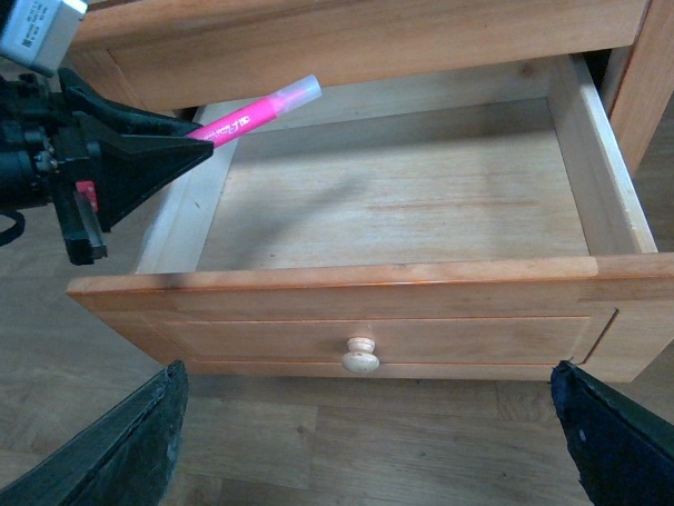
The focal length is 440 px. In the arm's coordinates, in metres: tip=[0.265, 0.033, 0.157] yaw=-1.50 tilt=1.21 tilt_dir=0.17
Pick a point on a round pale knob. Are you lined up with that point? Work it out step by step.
Round pale knob: pixel (359, 360)
Spot straight below the gripper: below the picture
Gap right in the picture ≈ -0.027 m
Gap up in the picture ≈ 0.087 m
Picture right, in the arm's axes = (cos(yaw), sin(yaw)) = (cos(-1.50), sin(-1.50)) = (0.071, -0.997)
Picture up, in the arm's axes = (-sin(yaw), cos(yaw)) = (0.997, 0.071)
Move = gap right * picture right + gap up * picture up = -0.027 * (0.071, -0.997) + 0.087 * (0.997, 0.071) = (0.085, 0.033) m
New position = tip + move = (0.265, 0.033) + (0.085, 0.033) = (0.350, 0.066) m
Distance to move = sqrt(0.085^2 + 0.033^2) = 0.091 m
Lined up (within 0.02 m)? 0.091 >= 0.02, so no
